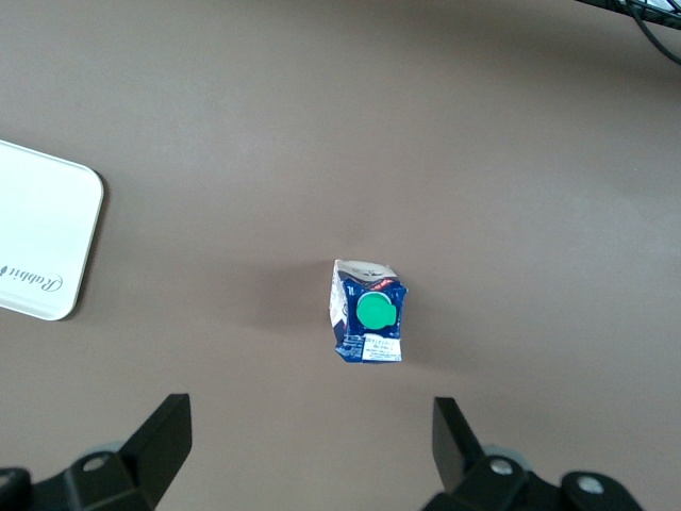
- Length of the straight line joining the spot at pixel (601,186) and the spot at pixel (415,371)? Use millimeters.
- 358 millimetres.
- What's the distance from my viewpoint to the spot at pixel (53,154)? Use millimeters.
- 557 millimetres.
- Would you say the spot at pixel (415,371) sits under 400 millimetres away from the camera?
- No.
